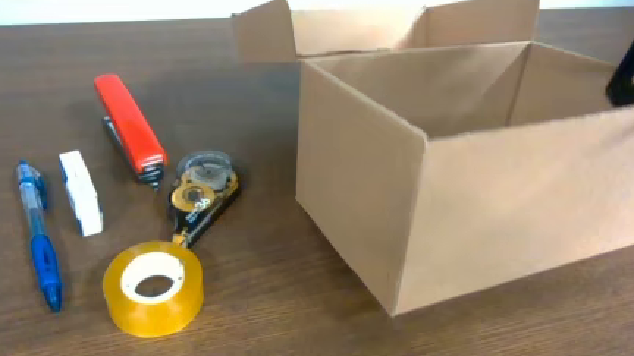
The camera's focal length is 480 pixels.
> Once the photo is flipped left to right, which side of the frame holds the yellow tape roll, right or left?
right
> Would you be wrong to say the yellow tape roll is in neither the centre nor the right of the picture?
no
